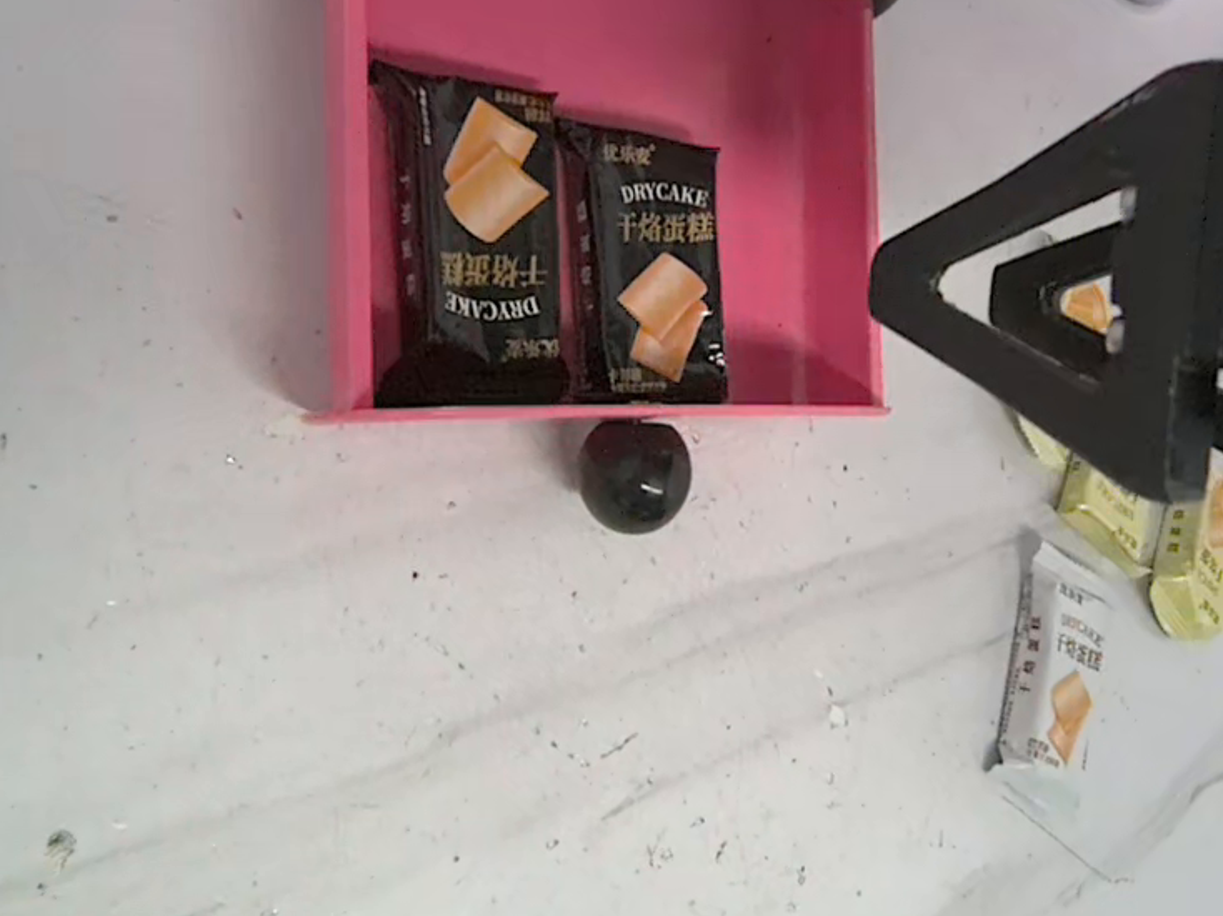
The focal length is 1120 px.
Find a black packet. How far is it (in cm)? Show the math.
Pixel: (485, 350)
Endpoints: (466, 79), (471, 404)
Size in pixels = √((471 - 466)² + (404 - 79)²) = 325 px
True size ≈ 7.5 cm
Depth = focal length × true size / size in pixels = 1120 × 7.5 / 325 = 25.8 cm
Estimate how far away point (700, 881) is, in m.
0.334
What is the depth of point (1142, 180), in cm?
17.2
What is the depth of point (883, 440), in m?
0.404
